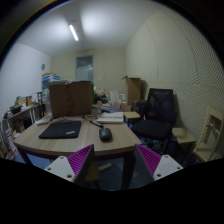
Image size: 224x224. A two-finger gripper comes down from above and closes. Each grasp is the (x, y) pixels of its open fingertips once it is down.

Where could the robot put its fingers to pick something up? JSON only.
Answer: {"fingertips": [[97, 136], [113, 134]]}

